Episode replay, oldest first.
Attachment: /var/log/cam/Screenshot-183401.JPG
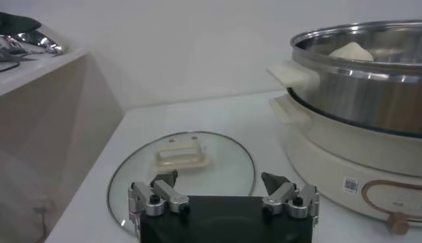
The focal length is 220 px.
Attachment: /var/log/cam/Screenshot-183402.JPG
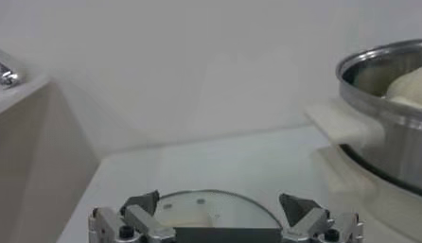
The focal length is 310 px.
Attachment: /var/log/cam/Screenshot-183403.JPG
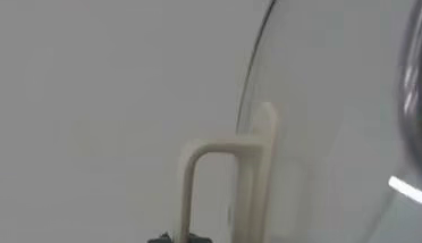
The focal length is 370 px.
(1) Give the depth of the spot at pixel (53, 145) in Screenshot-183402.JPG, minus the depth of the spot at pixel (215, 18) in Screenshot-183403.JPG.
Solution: 19.6 centimetres
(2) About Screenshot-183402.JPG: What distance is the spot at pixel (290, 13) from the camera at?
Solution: 61.3 centimetres
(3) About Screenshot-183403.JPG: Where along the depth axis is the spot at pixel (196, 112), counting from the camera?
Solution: 56.4 centimetres
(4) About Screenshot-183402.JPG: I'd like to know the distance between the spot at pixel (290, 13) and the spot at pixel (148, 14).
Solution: 28.1 centimetres
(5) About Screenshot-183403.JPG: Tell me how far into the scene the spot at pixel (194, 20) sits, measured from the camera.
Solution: 52.7 centimetres
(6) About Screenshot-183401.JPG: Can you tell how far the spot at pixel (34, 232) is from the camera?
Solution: 103.4 centimetres
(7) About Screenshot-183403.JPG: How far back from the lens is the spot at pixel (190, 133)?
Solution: 57.3 centimetres
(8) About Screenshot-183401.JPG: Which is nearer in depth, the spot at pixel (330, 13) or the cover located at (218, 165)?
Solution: the cover located at (218, 165)
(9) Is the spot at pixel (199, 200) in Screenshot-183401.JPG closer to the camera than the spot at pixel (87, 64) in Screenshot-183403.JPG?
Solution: yes
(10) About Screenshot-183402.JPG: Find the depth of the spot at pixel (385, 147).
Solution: 26.8 centimetres
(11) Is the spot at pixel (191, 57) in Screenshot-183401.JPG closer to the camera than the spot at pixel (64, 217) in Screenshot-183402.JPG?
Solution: yes
